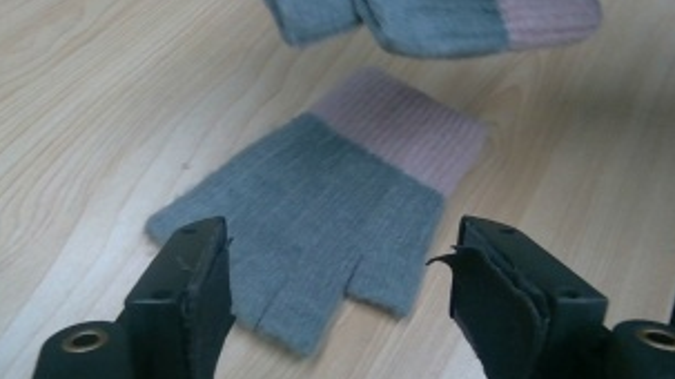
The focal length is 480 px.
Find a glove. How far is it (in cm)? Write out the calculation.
Pixel: (328, 197)
Endpoints: (279, 130), (409, 310)
Size in the image = √((409 − 279)² + (310 − 130)²) = 222 px
Physical size ≈ 10.8 cm
Depth = focal length × physical size ÷ size in the image = 480 × 10.8 ÷ 222 = 23.4 cm
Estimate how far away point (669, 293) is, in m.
0.236
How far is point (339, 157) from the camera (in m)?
0.235
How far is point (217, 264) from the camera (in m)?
0.095
